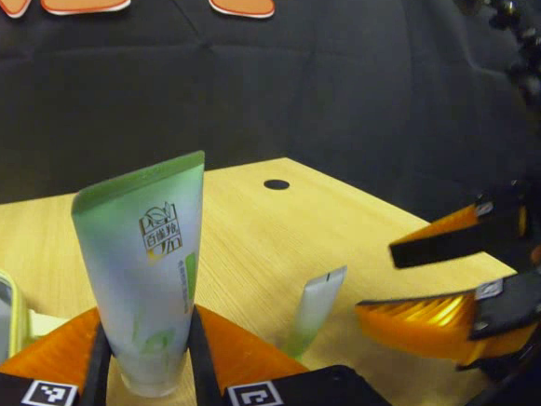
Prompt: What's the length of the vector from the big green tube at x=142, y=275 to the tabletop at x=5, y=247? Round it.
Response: 44 centimeters

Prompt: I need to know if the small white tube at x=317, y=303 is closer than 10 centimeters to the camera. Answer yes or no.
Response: No

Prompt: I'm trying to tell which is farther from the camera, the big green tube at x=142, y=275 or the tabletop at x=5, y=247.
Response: The tabletop

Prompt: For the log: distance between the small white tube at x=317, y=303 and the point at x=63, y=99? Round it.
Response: 51 centimeters

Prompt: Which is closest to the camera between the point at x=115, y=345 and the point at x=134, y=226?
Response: The point at x=134, y=226

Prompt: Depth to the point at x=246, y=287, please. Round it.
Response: 34 centimeters

